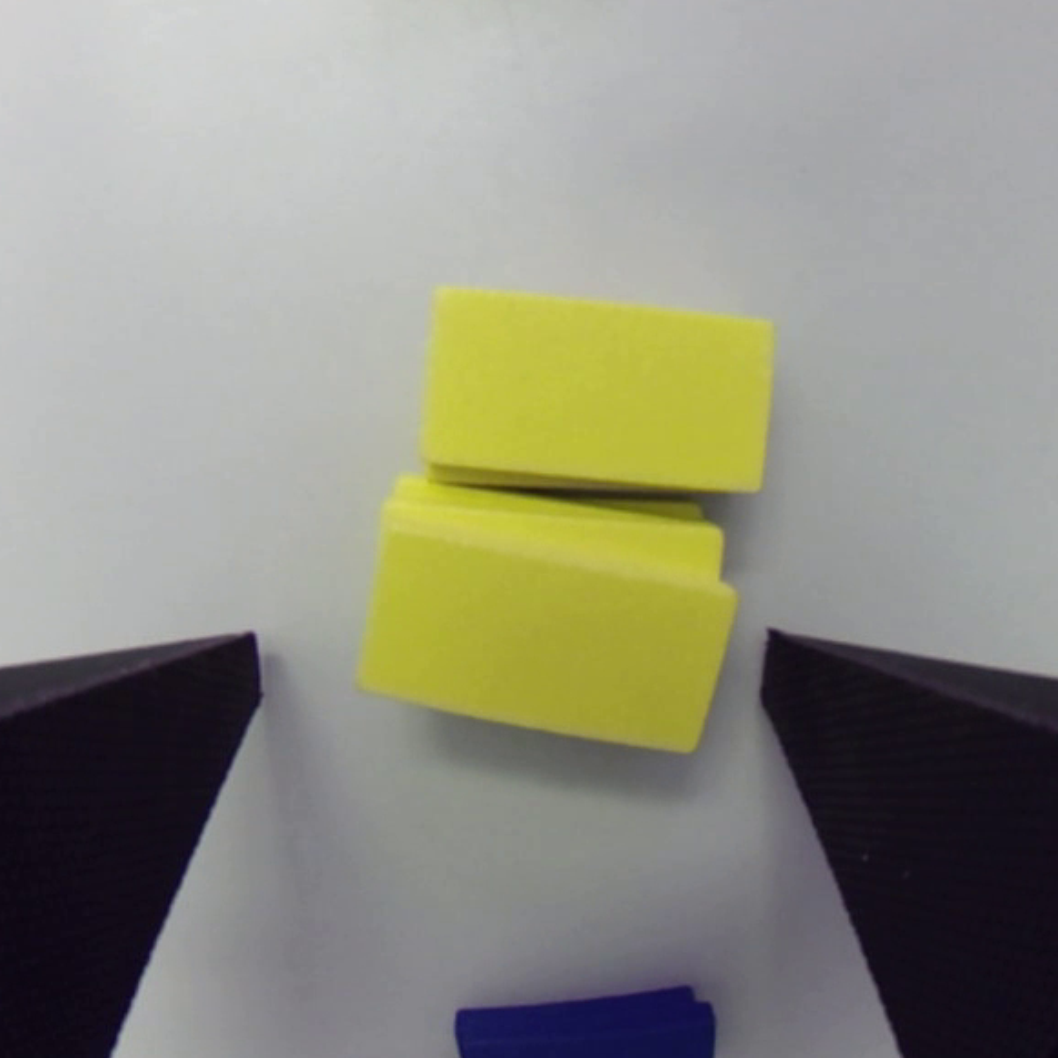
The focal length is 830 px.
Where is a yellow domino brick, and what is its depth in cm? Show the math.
Position in the image: (592, 394)
Endpoints: (427, 382), (766, 414)
Size in the image = √((766 - 427)² + (414 - 382)²) = 341 px
Actual size ≈ 4.1 cm
Depth = focal length · actual size / size in the image = 830 · 4.1 / 341 = 10.0 cm
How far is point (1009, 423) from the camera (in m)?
0.113
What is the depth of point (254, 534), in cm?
11.6
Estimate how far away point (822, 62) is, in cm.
11.0
